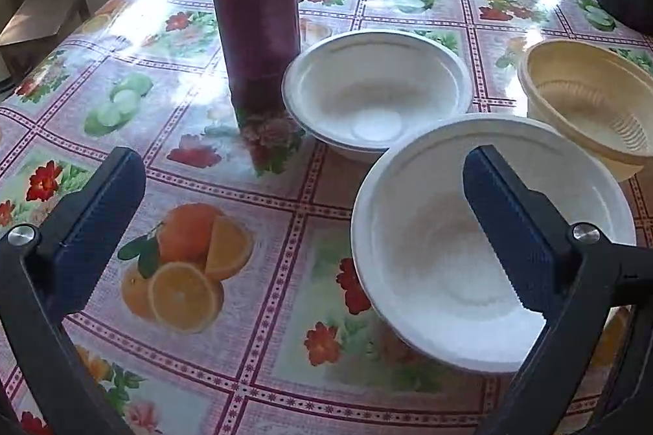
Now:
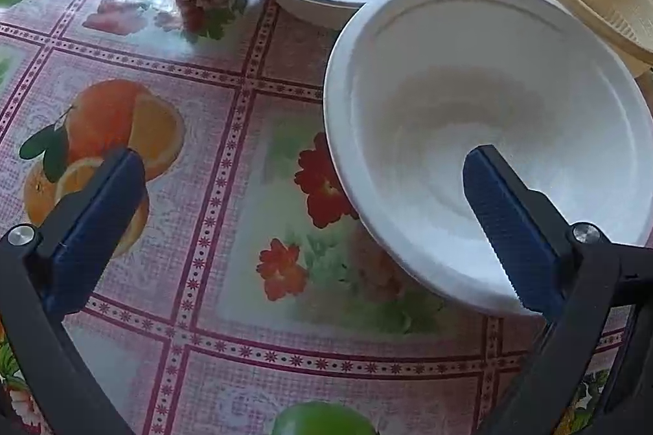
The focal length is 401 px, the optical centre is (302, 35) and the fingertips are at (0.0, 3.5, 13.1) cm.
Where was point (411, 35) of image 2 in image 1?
[428, 168]
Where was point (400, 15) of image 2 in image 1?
[419, 154]
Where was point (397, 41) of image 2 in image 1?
[416, 175]
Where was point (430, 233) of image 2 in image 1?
[434, 319]
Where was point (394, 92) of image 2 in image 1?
[414, 214]
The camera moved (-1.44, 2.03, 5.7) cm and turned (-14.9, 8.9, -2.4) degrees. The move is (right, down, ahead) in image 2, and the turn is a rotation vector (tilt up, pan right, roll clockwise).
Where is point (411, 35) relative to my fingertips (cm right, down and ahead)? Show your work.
Match in image 1: (428, 168)
Lens distortion: too large to triangulate
Depth ≈ 16.9 cm
Right of the camera = (x − centre x) × depth / focal length = (411 − 302) × 16.9 / 401 = 4.6 cm
Down from the camera = (y − centre y) × depth / focal length = (35 − 35) × 16.9 / 401 = 0.0 cm
Offset = (right, down, depth) − fingertips = (4.6, 0.0, 16.9) − (0.0, 3.5, 13.1) = (4.6, -3.5, 3.8) cm
Between the fingers? no
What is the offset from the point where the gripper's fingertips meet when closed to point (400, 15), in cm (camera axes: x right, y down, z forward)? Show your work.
Match in image 1: (419, 154)
Lens distortion: too large to triangulate
Depth ≈ 16.4 cm
Right of the camera = (x − centre x) × depth / focal length = (400 − 302) × 16.4 / 401 = 4.0 cm
Down from the camera = (y − centre y) × depth / focal length = (15 − 35) × 16.4 / 401 = -0.8 cm
Offset = (right, down, depth) − fingertips = (4.0, -0.8, 16.4) − (0.0, 3.5, 13.1) = (4.0, -4.3, 3.3) cm
Between the fingers? no
